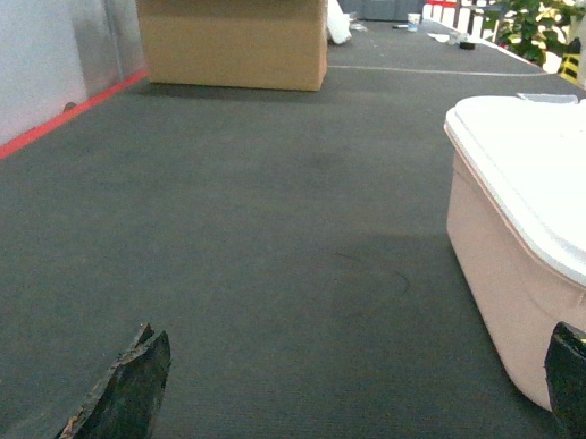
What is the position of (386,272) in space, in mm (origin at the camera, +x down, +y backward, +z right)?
(58, -489, 101)

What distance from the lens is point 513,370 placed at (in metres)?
0.333

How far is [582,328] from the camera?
264 millimetres

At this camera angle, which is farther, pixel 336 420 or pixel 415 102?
pixel 415 102

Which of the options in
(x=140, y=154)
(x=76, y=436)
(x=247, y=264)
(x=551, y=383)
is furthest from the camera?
(x=140, y=154)

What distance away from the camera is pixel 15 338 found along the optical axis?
40.7cm

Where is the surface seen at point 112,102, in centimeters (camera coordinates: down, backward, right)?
(-26.9, -109.2, -41.3)

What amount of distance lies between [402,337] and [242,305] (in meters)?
0.153

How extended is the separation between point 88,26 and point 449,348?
3.664 ft

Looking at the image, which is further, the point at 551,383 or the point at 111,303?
the point at 111,303

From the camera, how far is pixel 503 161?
0.343 meters

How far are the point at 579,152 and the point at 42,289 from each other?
50.8cm

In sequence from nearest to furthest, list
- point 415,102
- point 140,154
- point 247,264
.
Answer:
point 247,264
point 140,154
point 415,102

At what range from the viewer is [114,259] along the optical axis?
51.7 cm

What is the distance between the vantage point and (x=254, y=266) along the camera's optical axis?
503mm

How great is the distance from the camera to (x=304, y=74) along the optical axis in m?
1.187

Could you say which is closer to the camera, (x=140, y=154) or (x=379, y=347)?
(x=379, y=347)

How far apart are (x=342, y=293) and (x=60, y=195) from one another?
0.439 metres

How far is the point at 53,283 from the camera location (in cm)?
47.9

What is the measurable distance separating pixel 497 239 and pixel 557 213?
88 millimetres

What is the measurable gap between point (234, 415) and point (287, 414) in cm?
3.9

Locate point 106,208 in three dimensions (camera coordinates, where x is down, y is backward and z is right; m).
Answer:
(-0.014, -0.628, -0.249)

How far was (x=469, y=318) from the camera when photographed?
422 millimetres
